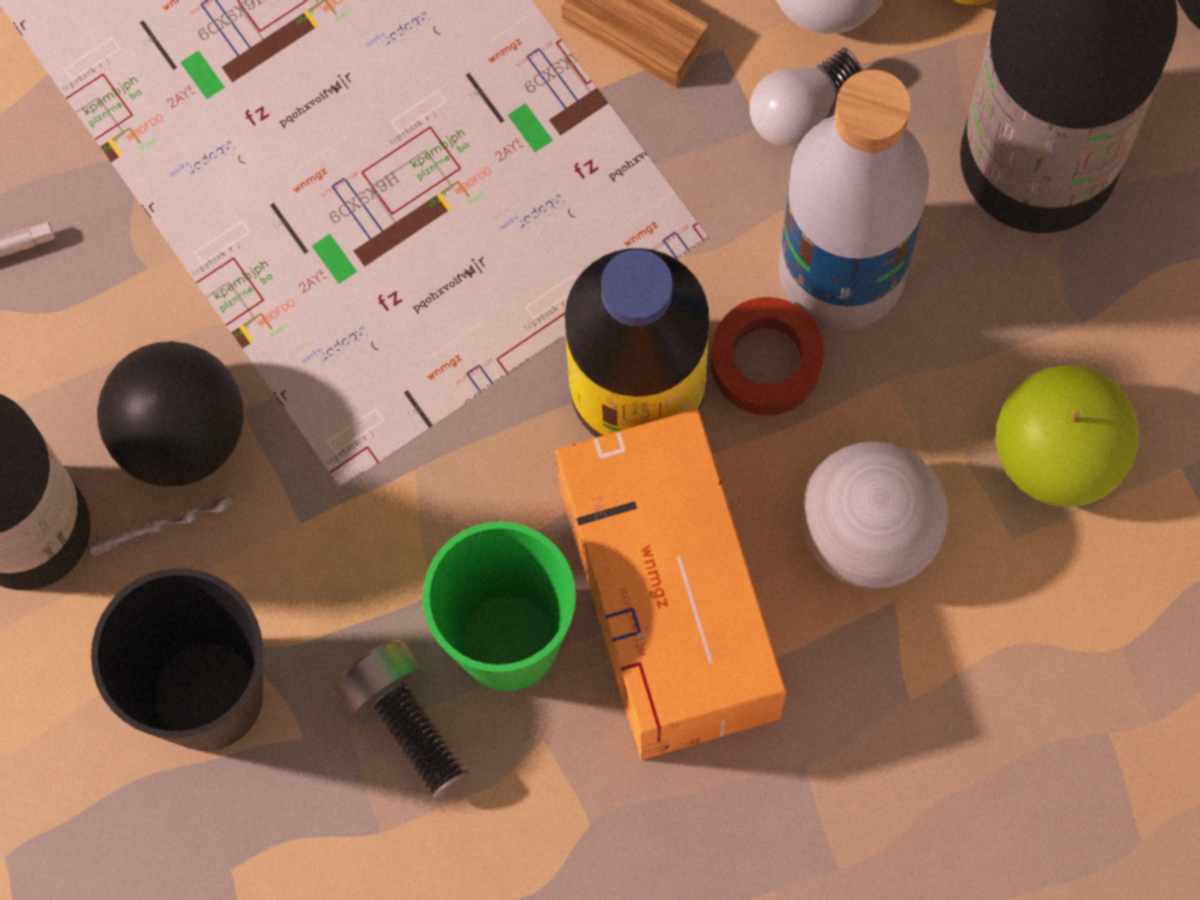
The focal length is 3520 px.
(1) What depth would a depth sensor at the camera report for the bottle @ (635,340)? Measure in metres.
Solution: Roughly 1.50 m from the viewpoint.
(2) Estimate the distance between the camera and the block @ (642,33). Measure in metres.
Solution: The block @ (642,33) sits about 1.66 m away.
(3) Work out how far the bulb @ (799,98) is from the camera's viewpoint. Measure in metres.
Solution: 1.64 m or so.
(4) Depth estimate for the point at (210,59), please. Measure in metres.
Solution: I'd estimate 1.69 m.
